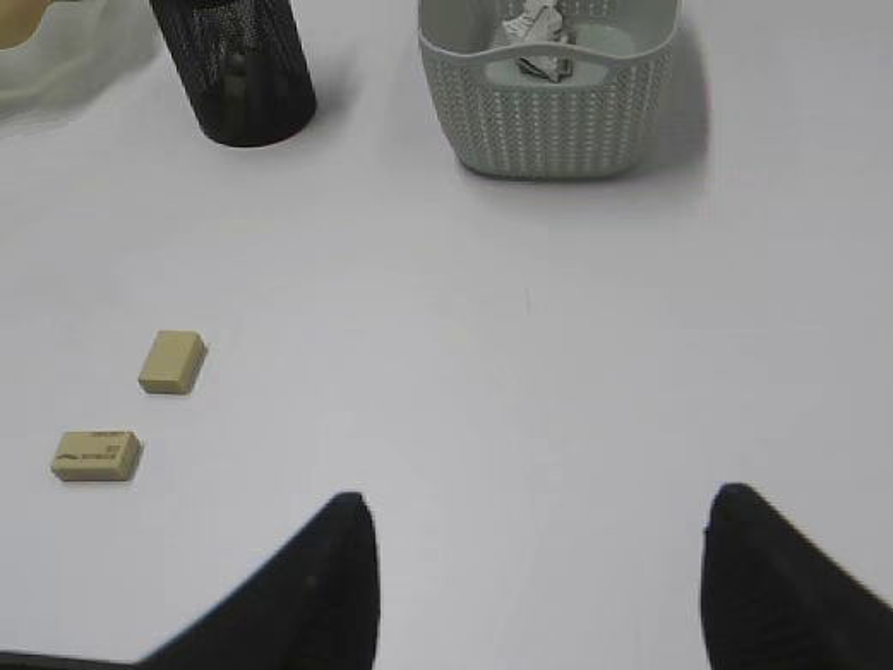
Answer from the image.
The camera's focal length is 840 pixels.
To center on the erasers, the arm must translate left.
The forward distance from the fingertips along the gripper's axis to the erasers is 243 millimeters.
